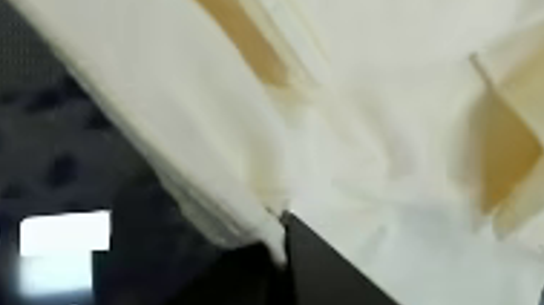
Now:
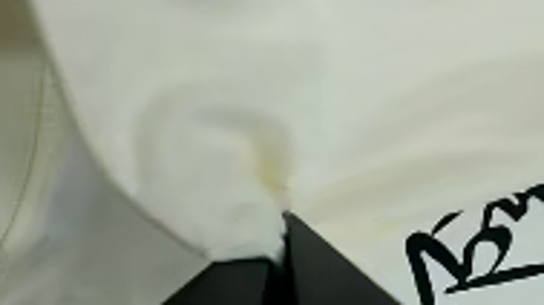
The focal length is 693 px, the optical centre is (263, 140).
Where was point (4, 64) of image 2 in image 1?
out of view
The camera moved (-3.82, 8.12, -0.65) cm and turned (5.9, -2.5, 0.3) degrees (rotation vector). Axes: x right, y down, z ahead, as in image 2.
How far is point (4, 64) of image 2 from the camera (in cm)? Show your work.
Match in image 1: out of view, so can't triangulate
Depth by eye ≈ 17.4 cm
